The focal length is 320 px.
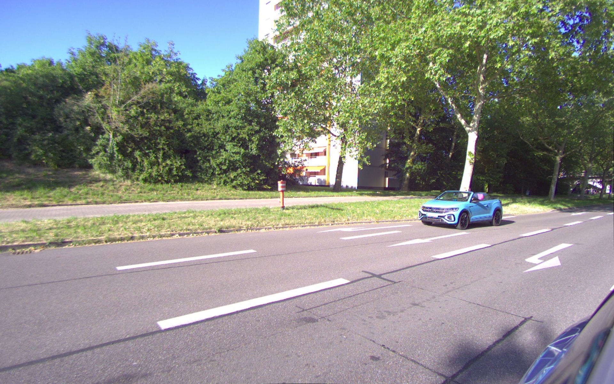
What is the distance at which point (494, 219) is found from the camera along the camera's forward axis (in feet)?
44.3

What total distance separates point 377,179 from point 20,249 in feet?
140

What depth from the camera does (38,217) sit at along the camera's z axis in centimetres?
1029

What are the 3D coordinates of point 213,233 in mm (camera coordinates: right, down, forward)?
(-2791, 1345, 9864)

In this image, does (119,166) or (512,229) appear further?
(119,166)

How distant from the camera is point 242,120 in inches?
804

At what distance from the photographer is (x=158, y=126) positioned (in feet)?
61.8

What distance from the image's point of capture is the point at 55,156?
16599mm

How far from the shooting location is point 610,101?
25.7 meters

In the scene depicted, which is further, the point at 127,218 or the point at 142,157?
the point at 142,157

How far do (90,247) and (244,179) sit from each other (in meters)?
12.9

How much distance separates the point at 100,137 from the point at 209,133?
587 centimetres

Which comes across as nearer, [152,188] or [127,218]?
[127,218]

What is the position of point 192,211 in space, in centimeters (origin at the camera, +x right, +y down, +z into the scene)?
(-423, 84, 1215)

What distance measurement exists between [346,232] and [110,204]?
10643 millimetres

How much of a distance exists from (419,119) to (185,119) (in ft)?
81.8

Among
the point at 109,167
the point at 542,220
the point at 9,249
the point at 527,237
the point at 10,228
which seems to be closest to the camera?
the point at 9,249

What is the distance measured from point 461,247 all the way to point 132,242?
8.61 meters

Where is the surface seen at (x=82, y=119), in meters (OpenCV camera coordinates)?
(-12.28, -3.68, 17.72)

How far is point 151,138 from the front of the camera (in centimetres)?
1885

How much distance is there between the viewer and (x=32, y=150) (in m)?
16.2

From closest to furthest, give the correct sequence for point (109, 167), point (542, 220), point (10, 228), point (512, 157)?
point (10, 228) < point (542, 220) < point (109, 167) < point (512, 157)

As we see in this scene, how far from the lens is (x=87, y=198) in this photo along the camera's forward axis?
557 inches
